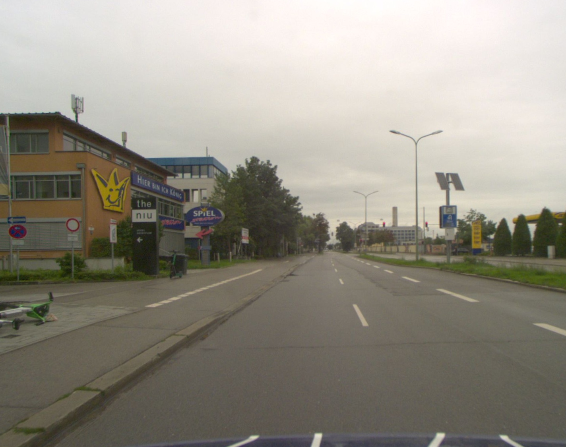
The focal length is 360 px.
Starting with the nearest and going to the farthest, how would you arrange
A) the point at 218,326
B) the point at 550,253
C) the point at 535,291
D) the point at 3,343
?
the point at 3,343 < the point at 218,326 < the point at 535,291 < the point at 550,253

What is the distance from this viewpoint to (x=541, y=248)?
3893cm

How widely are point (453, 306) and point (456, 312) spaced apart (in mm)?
915

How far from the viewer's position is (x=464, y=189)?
22.9 meters

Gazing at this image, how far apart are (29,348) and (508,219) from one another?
56.7 metres

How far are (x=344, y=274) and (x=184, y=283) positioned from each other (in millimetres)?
10311

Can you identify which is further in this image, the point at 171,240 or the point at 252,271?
the point at 171,240

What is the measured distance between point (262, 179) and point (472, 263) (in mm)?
36743

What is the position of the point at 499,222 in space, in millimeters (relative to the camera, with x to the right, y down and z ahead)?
(31593, -141, 49722)

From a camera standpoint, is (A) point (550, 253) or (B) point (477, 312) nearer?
(B) point (477, 312)

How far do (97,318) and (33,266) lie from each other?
17.0 m

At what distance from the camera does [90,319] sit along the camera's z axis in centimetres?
815

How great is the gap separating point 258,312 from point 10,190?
13.5 m

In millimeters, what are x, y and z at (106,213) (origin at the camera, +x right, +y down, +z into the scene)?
(-12386, -536, 27503)

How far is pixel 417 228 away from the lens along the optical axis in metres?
27.4

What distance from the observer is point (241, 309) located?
396 inches

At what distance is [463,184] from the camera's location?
23.2 m

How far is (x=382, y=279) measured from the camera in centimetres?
1778

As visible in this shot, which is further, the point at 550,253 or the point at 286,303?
the point at 550,253

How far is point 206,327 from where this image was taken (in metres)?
7.55

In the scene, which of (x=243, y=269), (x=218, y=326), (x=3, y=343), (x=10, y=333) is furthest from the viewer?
(x=243, y=269)

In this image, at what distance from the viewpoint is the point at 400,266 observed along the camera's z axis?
89.0ft

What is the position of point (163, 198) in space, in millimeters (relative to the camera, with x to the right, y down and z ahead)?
(-11277, -2263, 36852)
